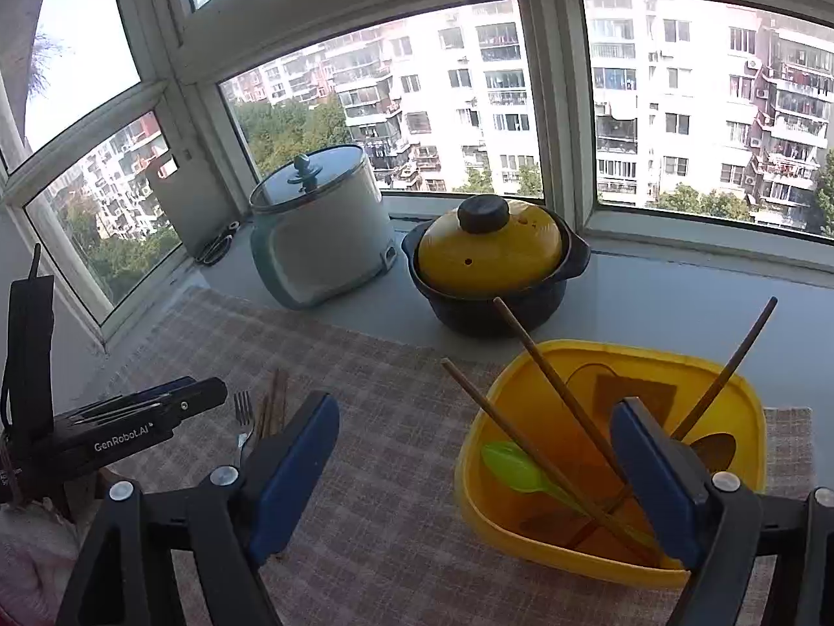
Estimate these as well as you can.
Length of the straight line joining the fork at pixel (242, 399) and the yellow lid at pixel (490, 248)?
33.1 centimeters
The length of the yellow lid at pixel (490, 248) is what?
14.2 centimeters
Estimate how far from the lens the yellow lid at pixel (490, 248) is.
36.1 centimeters
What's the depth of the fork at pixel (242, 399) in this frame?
39.6 centimeters
